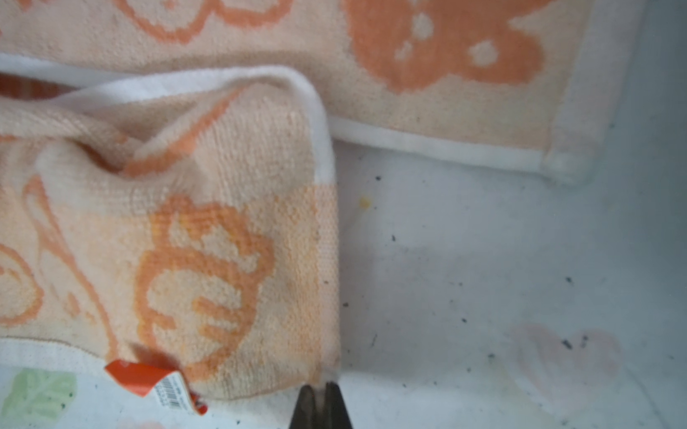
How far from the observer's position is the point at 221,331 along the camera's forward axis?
0.304ft

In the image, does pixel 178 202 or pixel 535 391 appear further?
pixel 535 391

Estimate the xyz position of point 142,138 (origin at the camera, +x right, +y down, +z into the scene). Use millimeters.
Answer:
(-70, -24, 94)

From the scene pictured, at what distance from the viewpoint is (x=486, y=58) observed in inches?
3.76

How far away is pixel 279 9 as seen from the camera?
9.5 cm

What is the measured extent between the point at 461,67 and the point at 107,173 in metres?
0.115

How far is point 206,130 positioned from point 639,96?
12.9cm

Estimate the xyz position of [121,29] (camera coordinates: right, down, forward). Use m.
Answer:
(-0.077, -0.060, 0.096)

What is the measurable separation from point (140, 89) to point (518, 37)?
0.122 metres

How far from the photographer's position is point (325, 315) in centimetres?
9.7

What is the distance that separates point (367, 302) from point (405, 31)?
0.085m

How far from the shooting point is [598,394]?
0.100m

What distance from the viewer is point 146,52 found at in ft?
0.316

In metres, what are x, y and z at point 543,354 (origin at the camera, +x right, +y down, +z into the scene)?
(0.069, 0.046, 0.100)

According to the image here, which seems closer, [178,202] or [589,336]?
[178,202]

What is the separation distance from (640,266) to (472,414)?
0.071 m

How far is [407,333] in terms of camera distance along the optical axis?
0.103m

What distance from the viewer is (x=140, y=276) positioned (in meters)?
0.085

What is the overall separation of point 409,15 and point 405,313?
0.092m

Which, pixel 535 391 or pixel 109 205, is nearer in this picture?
pixel 109 205

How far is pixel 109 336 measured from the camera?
97 millimetres
